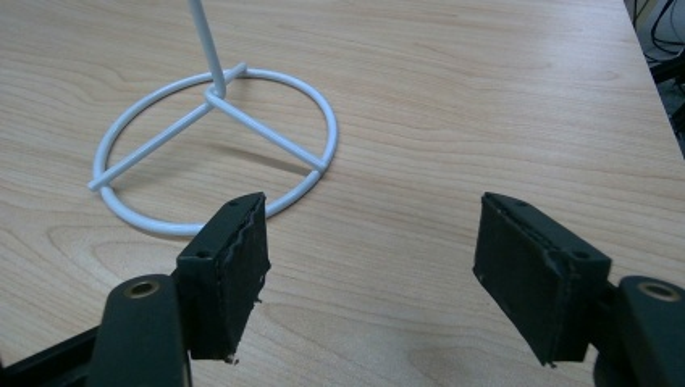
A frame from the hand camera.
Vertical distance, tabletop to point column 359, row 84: 0.0 centimeters
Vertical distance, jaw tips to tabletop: 4.6 centimeters
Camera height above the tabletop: 13.8 centimeters
